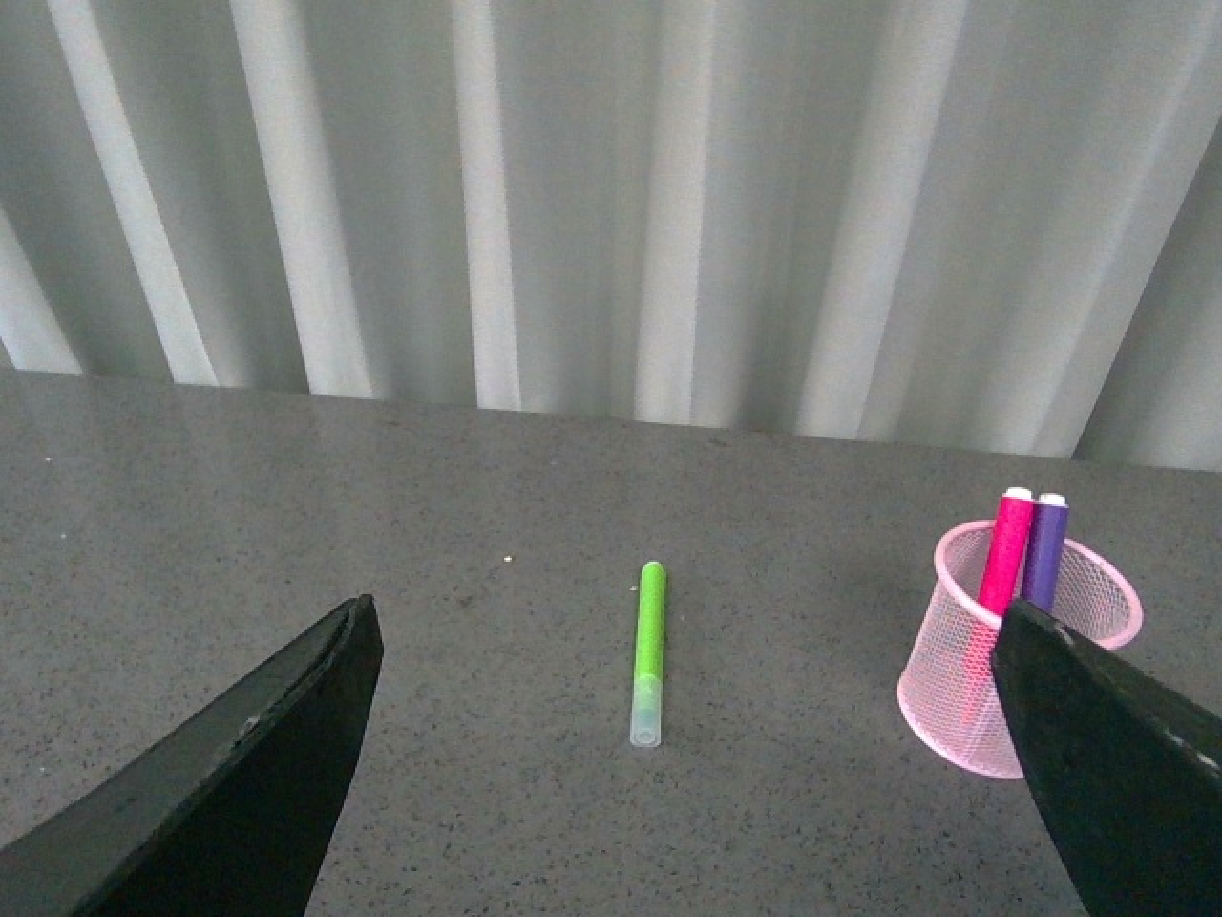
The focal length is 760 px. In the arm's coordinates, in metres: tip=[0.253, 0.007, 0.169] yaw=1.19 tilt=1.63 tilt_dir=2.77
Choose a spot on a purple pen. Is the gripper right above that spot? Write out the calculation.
Purple pen: at (1051, 520)
Where the gripper would land: below the image
Error right in the image: about 0.198 m
Error up in the image: about 0.223 m
Image right, in the arm's axes = (cos(yaw), sin(yaw)) = (cos(1.19), sin(1.19)) = (0.372, 0.928)
Image up, in the arm's axes = (-sin(yaw), cos(yaw)) = (-0.928, 0.372)
Move = error right * image right + error up * image up = 0.198 * (0.372, 0.928) + 0.223 * (-0.928, 0.372) = (-0.133, 0.267) m
Goal = tip + move = (0.253, 0.007) + (-0.133, 0.267) = (0.120, 0.274) m
Distance to move = sqrt((-0.133)^2 + 0.267^2) = 0.298 m
Lined up (within 0.02 m)? 0.298 >= 0.02, so no
